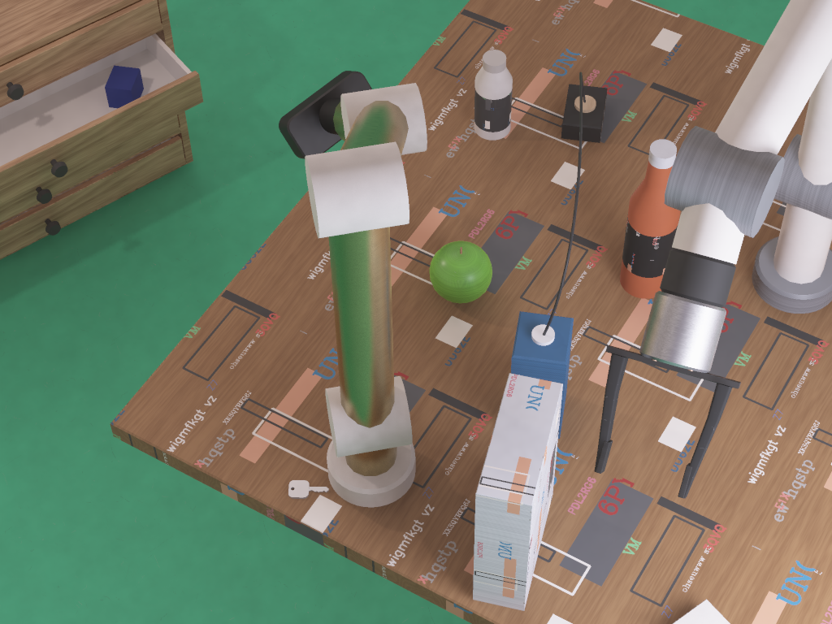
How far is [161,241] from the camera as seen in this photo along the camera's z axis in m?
3.08

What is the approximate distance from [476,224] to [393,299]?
0.16 m

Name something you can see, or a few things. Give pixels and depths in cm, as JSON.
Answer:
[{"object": "box", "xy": [516, 491], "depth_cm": 164.3}, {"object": "bottle", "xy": [649, 226], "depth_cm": 195.7}]

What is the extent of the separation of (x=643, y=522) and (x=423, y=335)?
35.5 cm

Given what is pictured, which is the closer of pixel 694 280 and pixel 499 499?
pixel 694 280

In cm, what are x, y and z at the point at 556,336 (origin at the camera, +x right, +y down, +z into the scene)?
(15.3, 2.7, 184.2)

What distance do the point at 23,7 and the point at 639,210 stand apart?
4.322 feet

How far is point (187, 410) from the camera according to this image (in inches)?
77.41

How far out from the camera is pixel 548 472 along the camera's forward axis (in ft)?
5.79

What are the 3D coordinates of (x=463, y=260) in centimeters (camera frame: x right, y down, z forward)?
(5.6, -6.1, 201.2)

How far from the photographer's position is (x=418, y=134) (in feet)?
5.96

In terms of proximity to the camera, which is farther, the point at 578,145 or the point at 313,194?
the point at 578,145

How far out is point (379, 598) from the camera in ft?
8.59

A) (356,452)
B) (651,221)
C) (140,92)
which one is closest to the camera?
(356,452)

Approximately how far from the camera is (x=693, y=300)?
1.53m

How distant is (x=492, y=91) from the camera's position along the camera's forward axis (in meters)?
2.16

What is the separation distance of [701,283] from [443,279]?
540 millimetres

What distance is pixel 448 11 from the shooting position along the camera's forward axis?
11.309 ft
